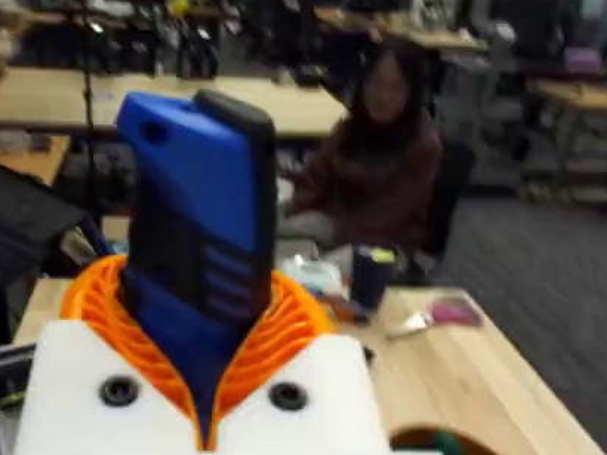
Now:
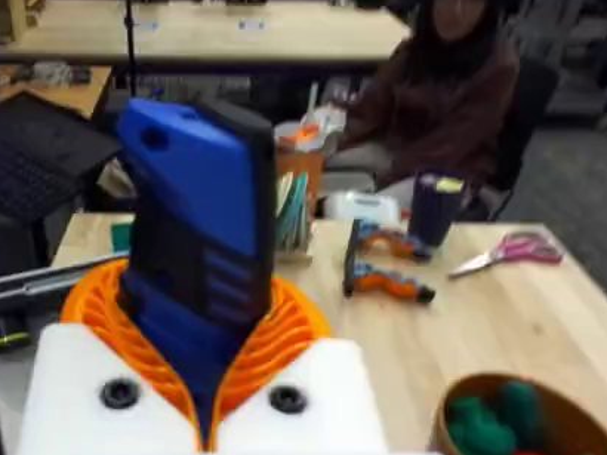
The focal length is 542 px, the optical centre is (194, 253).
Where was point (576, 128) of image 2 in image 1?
[499, 197]
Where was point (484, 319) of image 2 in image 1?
[418, 377]
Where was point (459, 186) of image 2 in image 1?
[391, 255]
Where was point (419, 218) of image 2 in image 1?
[358, 285]
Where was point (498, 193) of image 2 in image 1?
[431, 256]
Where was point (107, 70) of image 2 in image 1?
[66, 138]
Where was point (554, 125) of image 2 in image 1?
[477, 195]
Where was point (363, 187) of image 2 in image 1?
[308, 254]
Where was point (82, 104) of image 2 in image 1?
[42, 171]
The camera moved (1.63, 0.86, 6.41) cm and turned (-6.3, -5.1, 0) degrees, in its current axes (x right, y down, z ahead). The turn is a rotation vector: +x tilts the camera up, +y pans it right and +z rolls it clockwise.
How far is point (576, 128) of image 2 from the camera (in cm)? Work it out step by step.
Match in image 1: (499, 197)
Lens distortion: small
Without the rotation = (499, 197) rotated by (6.3, 5.1, 0) degrees = (573, 131)
Disparity in x = 573 - 576 = -3 px, too small to triangulate
Estimated depth ≈ 355.1 cm
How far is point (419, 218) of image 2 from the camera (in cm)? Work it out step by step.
Match in image 1: (358, 285)
Lens distortion: small
Without the rotation = (358, 285) rotated by (6.3, 5.1, 0) degrees = (412, 225)
Disparity in x = 412 - 419 = -7 px, too small to triangulate
Estimated depth ≈ 81.5 cm
